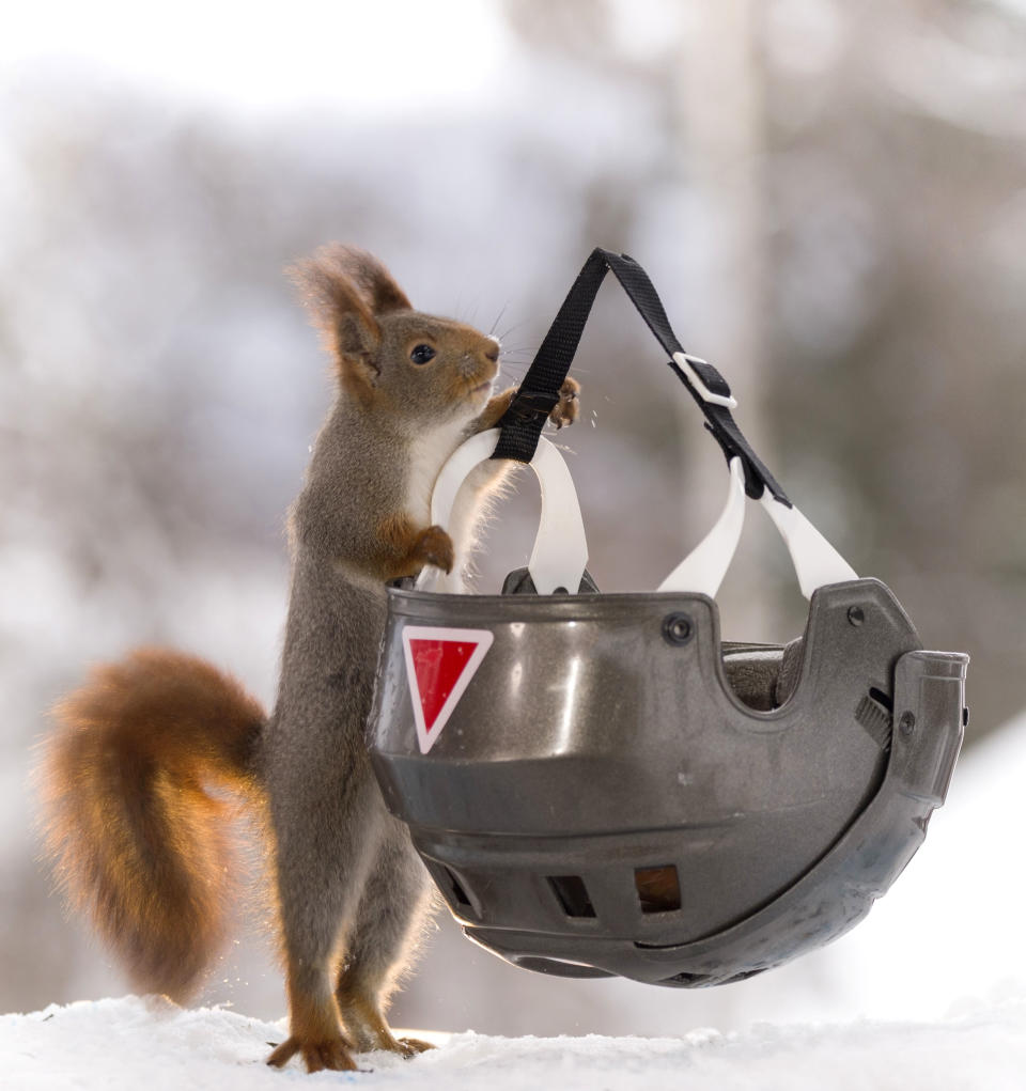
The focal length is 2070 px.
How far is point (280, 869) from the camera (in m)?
0.768
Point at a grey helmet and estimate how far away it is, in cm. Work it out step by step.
Pixel: (658, 731)
Endpoints: (434, 518), (871, 900)
Size in the image = √((871 - 434)² + (900 - 518)²) = 580 px
Physical size ≈ 17.0 cm
Distance = focal length × physical size / size in the image = 2070 × 17.0 / 580 = 60.7 cm
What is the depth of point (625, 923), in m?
0.611
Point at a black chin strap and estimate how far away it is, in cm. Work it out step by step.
Pixel: (680, 361)
Endpoints: (543, 342), (789, 501)
Size in the image = √((789 - 543)² + (501 - 342)²) = 293 px
Physical size ≈ 9.6 cm
Distance = focal length × physical size / size in the image = 2070 × 9.6 / 293 = 67.8 cm
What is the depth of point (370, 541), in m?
0.762
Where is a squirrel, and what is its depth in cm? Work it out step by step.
Pixel: (321, 708)
Endpoints: (184, 996), (413, 309)
Size in the image = √((413 - 184)² + (996 - 309)²) = 724 px
Physical size ≈ 27.9 cm
Distance = focal length × physical size / size in the image = 2070 × 27.9 / 724 = 79.8 cm
